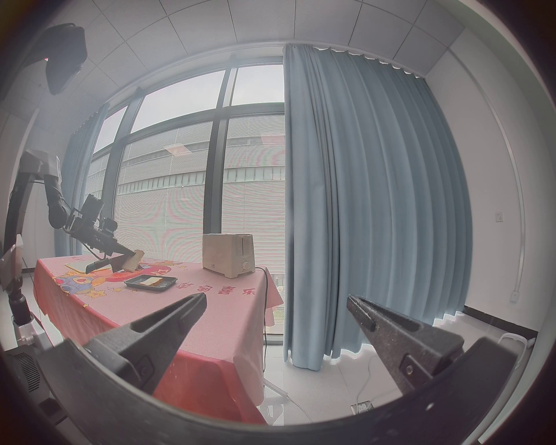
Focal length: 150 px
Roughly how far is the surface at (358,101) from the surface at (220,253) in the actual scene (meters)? ~1.439 m
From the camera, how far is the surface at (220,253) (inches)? ~21.9 in
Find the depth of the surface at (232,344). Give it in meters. ~0.188 m
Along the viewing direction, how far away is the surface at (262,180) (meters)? ~1.113 m
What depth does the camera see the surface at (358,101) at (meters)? ~0.927 m
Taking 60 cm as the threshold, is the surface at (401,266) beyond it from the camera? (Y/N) Y
